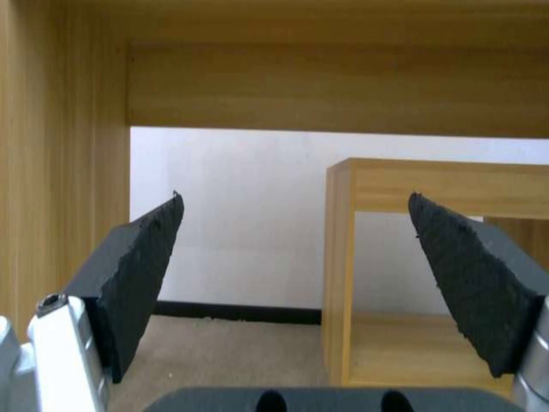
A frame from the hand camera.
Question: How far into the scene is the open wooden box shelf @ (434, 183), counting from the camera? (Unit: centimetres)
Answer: 56 centimetres

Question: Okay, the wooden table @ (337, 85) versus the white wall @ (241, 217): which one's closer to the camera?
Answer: the wooden table

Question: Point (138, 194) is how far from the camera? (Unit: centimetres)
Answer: 119 centimetres

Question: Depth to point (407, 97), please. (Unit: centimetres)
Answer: 82 centimetres

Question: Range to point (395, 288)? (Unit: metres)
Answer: 1.11 metres

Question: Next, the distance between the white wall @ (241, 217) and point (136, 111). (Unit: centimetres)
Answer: 48 centimetres

